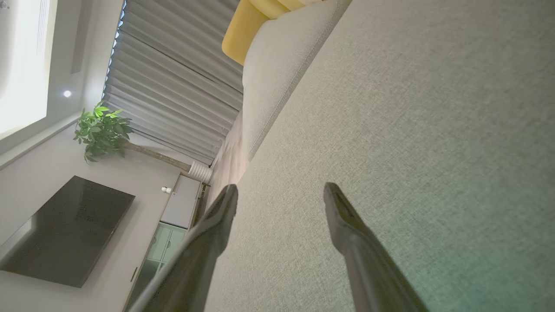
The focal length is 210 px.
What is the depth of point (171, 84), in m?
3.53
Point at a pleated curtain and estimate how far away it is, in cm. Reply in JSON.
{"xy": [173, 95], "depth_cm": 363.0}
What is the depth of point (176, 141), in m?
4.09
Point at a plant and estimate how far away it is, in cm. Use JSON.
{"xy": [102, 129], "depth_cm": 295.7}
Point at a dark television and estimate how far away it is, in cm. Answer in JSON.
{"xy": [65, 229], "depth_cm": 204.7}
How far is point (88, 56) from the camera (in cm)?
306.6
